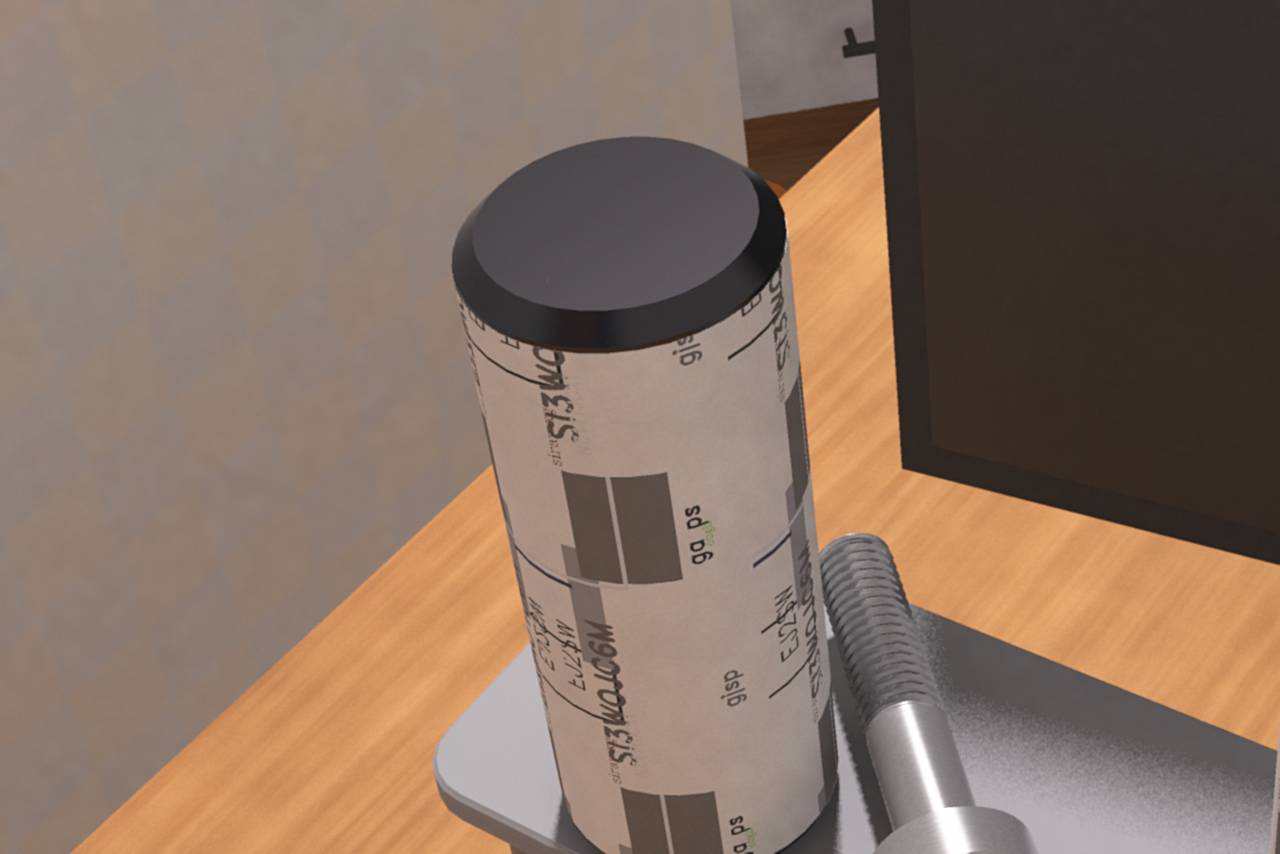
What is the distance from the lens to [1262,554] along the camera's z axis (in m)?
0.578

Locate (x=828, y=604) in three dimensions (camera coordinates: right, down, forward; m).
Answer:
(0.037, 0.035, 0.480)

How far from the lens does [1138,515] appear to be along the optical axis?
0.590 m

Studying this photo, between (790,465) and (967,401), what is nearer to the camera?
(790,465)

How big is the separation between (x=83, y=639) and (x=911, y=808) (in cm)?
68.2

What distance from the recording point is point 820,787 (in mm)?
452

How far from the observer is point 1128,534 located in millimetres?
737

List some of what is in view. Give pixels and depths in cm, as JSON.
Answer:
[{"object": "can", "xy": [656, 490], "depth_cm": 38.5}]

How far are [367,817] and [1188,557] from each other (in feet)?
0.826

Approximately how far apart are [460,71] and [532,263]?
30.13 inches

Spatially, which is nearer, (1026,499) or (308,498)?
(1026,499)

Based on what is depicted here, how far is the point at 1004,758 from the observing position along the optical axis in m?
0.466

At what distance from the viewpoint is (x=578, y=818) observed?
45.6cm

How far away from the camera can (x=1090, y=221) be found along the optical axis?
538mm

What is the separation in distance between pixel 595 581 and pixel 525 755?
91 millimetres

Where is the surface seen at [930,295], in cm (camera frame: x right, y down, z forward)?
(6.8, -3.1, 57.5)

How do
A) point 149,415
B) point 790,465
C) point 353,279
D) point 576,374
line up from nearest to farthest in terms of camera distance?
point 576,374, point 790,465, point 149,415, point 353,279

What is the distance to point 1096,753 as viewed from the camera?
465mm
